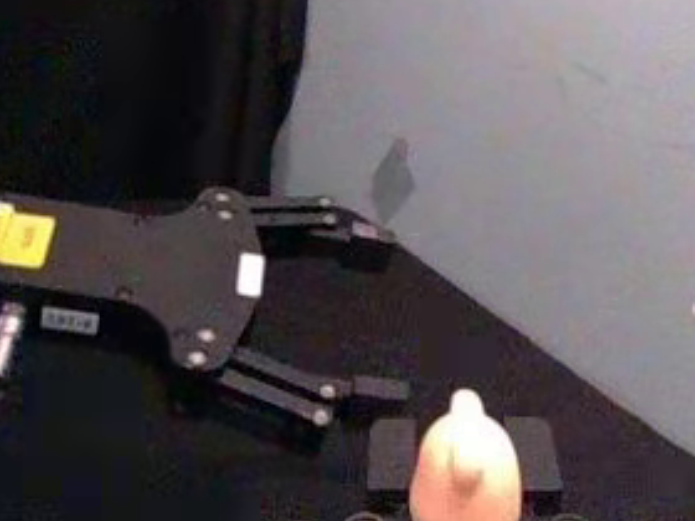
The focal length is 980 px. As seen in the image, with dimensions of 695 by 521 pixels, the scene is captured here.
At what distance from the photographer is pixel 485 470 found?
133mm

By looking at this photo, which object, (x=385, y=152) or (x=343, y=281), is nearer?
(x=343, y=281)

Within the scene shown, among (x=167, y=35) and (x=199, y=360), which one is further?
(x=167, y=35)

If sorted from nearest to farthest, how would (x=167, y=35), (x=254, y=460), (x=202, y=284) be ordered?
(x=202, y=284) → (x=254, y=460) → (x=167, y=35)

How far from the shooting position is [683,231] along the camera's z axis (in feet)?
1.748

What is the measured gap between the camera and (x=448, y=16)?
2.383 feet

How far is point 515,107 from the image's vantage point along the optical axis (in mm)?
659

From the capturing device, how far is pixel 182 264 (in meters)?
0.336

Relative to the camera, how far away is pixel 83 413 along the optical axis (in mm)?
507

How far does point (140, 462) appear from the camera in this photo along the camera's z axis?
473 millimetres

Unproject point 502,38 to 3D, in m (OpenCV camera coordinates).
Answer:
(0.109, -0.155, 0.667)

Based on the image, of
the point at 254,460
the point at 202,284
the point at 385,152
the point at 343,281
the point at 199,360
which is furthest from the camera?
the point at 385,152

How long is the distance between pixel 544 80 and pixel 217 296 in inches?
14.57

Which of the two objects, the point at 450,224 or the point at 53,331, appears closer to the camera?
the point at 53,331

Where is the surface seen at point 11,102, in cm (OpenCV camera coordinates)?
(-31.4, -14.9, 92.5)

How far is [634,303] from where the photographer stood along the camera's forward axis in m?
0.571

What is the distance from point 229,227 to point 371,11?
1.702 ft

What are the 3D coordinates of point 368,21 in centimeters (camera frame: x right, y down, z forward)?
(1.8, -20.8, 83.4)

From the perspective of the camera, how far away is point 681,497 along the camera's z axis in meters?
0.488

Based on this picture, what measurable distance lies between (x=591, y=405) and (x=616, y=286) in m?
0.072

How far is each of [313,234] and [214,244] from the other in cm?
4.3

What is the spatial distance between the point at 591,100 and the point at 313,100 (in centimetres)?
39.9

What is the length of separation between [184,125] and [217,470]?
58.4 centimetres
